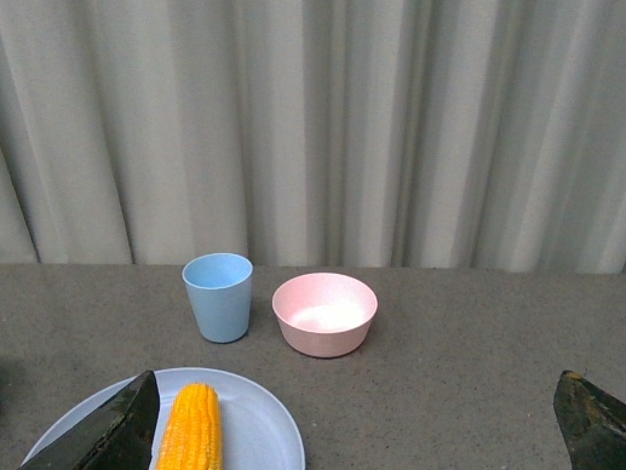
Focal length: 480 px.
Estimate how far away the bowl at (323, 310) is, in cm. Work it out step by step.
Physical size ≈ 11.1 cm
Edges: (276, 314), (373, 314)
Apparent size = 373 − 276 = 97 px
Distance from the camera = focal length × physical size ÷ apparent size = 480 × 11.1 ÷ 97 = 54.9 cm
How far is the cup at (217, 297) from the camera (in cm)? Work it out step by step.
Physical size ≈ 10.4 cm
Edges: (217, 253), (217, 342)
Apparent size = 342 − 253 = 89 px
Distance from the camera = focal length × physical size ÷ apparent size = 480 × 10.4 ÷ 89 = 56.1 cm
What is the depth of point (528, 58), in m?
0.60
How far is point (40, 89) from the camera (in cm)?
57.1
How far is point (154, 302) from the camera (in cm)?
63.0
